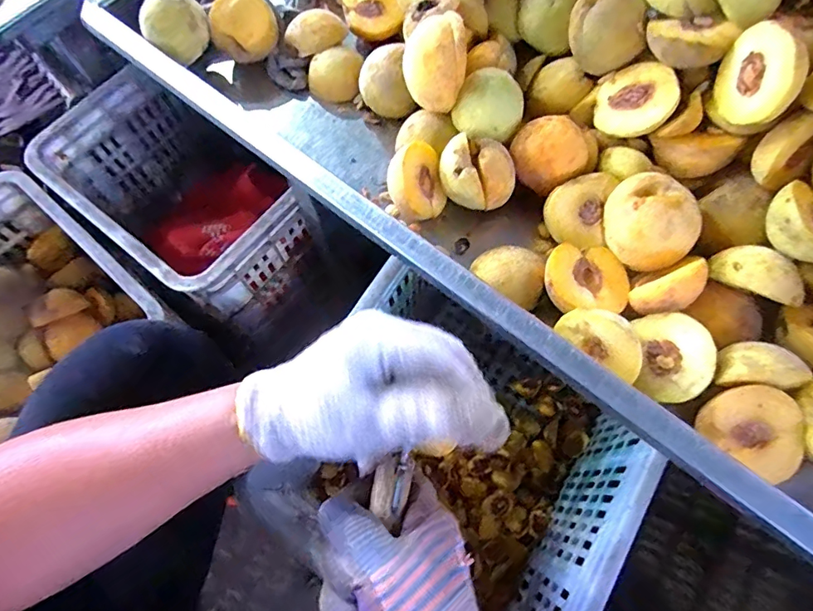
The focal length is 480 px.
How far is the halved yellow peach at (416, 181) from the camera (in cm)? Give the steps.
Opposite edges: (417, 140), (417, 221)
Real size ≈ 7.0 cm
Size in pixels = 221 − 140 = 81 px
Distance from the camera = focal length × real size / size in pixels = 480 × 7.0 / 81 = 41.5 cm
